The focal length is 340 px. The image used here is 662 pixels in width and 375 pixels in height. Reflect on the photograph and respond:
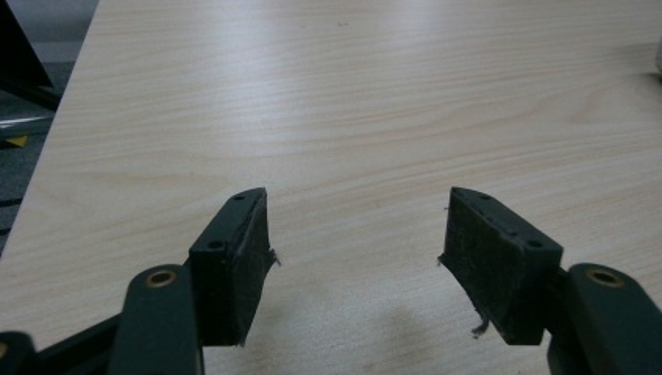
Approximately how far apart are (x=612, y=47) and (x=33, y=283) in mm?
432

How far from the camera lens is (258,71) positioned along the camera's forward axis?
22.4 centimetres

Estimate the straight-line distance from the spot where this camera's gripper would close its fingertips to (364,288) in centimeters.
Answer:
3.6

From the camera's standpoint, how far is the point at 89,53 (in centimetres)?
22.1

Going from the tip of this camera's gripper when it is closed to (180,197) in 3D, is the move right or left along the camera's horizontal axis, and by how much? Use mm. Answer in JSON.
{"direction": "left", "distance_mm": 77}

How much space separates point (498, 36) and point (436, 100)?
0.437 ft

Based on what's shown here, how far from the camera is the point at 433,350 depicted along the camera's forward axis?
11.8 centimetres

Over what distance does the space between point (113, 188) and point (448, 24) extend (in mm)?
293

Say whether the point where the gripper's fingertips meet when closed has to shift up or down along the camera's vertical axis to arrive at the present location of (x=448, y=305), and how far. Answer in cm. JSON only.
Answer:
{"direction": "down", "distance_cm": 3.8}

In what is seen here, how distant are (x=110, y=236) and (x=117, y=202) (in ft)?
0.058

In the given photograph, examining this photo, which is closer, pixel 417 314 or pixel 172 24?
pixel 417 314

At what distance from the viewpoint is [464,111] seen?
21.4cm

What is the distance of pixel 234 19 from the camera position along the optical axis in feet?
0.895

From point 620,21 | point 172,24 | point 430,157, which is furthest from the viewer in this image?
point 620,21

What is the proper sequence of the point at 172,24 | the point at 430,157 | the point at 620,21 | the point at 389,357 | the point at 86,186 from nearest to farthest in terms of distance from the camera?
the point at 389,357, the point at 86,186, the point at 430,157, the point at 172,24, the point at 620,21

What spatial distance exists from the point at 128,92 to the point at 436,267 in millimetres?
195

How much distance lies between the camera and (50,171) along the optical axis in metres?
0.156

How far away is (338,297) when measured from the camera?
12.8 centimetres

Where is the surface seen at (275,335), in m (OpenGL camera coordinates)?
(-0.019, -0.051, -0.117)

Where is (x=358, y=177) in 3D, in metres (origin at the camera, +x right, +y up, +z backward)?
(0.013, 0.005, -0.168)

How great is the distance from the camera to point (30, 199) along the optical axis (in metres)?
0.145

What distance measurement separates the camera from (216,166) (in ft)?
0.544

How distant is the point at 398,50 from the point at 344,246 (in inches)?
7.08

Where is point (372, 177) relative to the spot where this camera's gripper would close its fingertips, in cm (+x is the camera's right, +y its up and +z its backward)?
(1.1, 1.3, -5.6)

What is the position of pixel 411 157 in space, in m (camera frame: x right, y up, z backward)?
(0.043, 0.016, -0.181)

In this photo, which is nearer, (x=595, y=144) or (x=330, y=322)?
(x=330, y=322)

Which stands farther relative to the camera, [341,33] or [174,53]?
[341,33]
